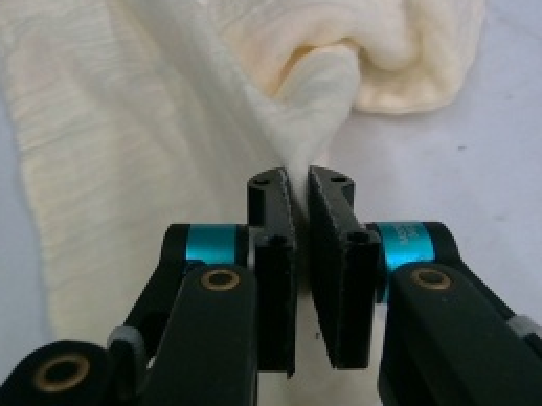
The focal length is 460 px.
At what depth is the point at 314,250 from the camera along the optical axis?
0.100m

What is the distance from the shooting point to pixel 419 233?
0.086 metres

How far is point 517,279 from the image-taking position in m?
0.156

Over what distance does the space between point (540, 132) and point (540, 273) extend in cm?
6.1

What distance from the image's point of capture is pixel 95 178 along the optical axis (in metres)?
0.184

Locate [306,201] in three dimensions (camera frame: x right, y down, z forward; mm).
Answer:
(9, 0, 118)

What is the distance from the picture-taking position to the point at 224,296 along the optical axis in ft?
0.218

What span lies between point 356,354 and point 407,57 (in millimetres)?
141

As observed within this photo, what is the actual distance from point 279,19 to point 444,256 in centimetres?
13.4

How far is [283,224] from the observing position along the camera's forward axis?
86mm

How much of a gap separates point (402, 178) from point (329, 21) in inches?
2.65

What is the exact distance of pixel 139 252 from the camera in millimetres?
167

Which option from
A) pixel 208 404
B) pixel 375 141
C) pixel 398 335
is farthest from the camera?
pixel 375 141

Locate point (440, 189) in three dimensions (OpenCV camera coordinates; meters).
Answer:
(0.063, -0.005, 0.174)

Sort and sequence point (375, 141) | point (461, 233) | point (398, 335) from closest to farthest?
1. point (398, 335)
2. point (461, 233)
3. point (375, 141)

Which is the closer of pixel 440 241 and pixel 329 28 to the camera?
pixel 440 241

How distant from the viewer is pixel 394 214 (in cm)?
16.9

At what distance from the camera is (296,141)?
0.440 feet

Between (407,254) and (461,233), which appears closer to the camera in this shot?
(407,254)

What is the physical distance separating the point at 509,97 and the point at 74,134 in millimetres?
187

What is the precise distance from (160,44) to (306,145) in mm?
118

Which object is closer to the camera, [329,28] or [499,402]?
[499,402]

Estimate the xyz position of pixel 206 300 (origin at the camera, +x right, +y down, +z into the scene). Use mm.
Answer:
(-9, 14, 65)
